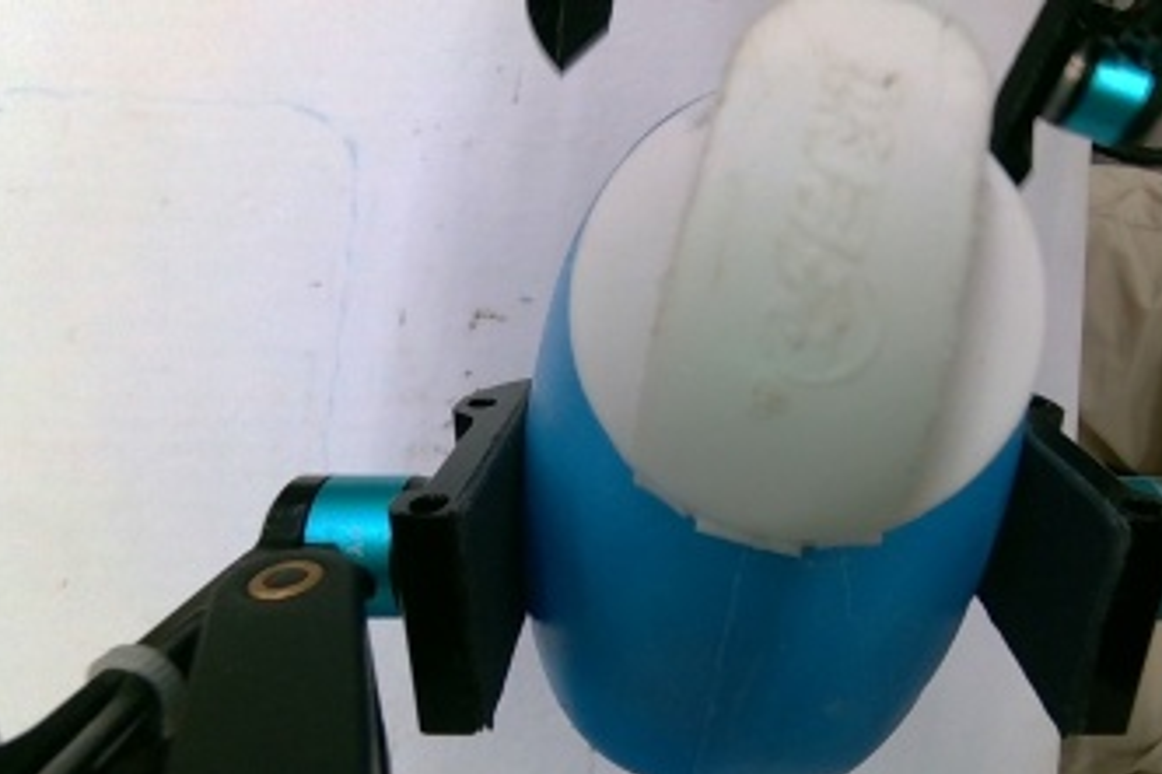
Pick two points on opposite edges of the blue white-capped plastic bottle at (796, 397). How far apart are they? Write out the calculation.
Actual size ≈ 5.3 cm
Opposite edges: (542, 342), (1018, 446)
Apparent size = √((1018 - 542)² + (446 - 342)²) = 487 px
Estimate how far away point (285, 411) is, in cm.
30.7
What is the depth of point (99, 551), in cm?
30.6
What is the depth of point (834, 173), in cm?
6.4
